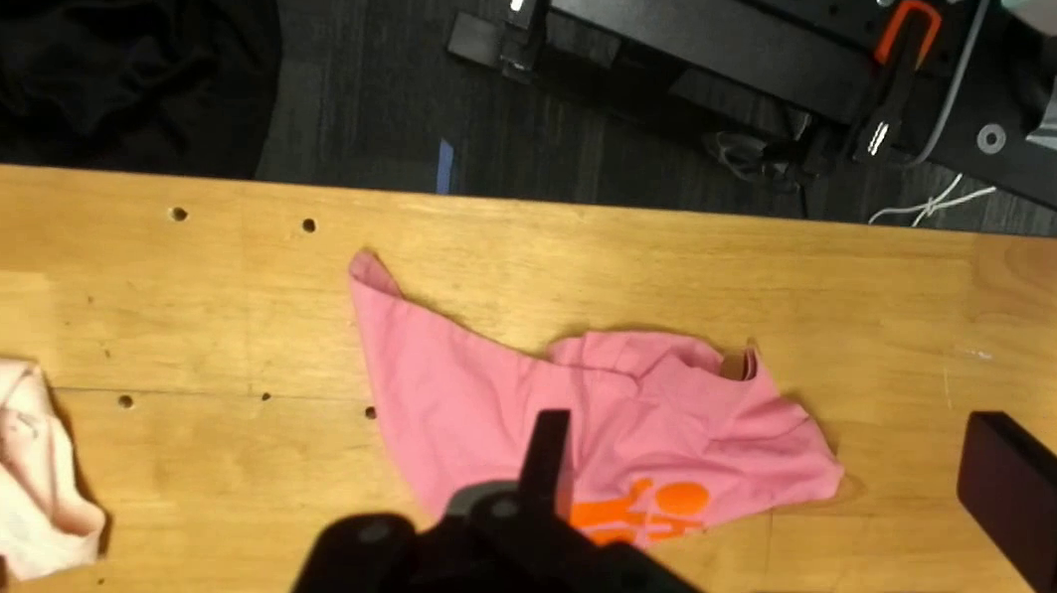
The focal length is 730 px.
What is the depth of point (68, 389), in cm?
48.7
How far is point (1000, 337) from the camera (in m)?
0.539
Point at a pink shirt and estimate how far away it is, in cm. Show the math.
Location: (697, 451)
Edges: (369, 376), (835, 492)
Apparent size = sqrt((835 - 369)^2 + (492 - 376)^2) = 480 px
Actual size ≈ 33.0 cm
Distance from the camera = focal length * actual size / apparent size = 730 * 33.0 / 480 = 50.2 cm
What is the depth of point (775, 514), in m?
0.545
